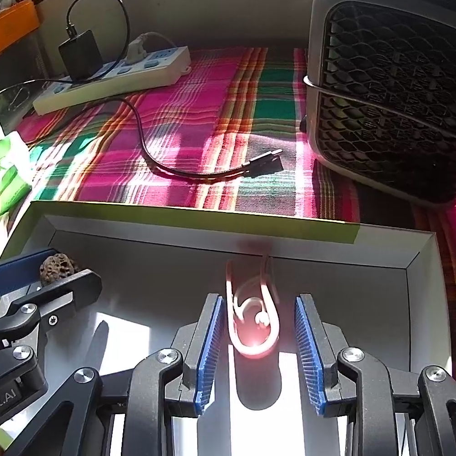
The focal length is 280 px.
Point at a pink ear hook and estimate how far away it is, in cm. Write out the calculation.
Position in the image: (254, 340)
Edges: (227, 309), (275, 306)
Size in pixels = √((275 - 227)² + (309 - 306)²) = 48 px
Real size ≈ 2.0 cm
Distance = focal length · real size / size in pixels = 280 · 2.0 / 48 = 11.7 cm
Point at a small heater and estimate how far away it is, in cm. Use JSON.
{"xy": [413, 80], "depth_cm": 10.1}
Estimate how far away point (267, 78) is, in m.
0.274
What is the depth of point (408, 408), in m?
0.061
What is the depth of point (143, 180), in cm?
19.1
